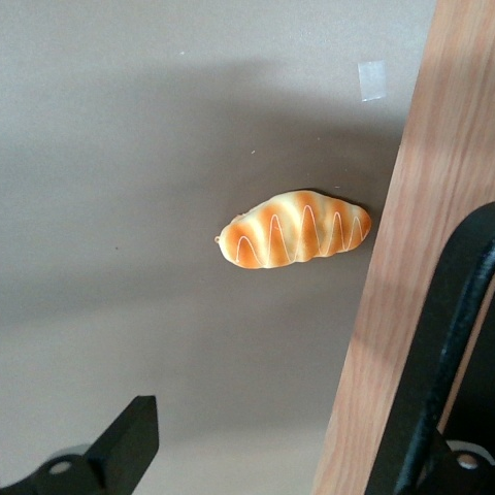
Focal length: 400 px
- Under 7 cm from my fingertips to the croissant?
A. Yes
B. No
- B.
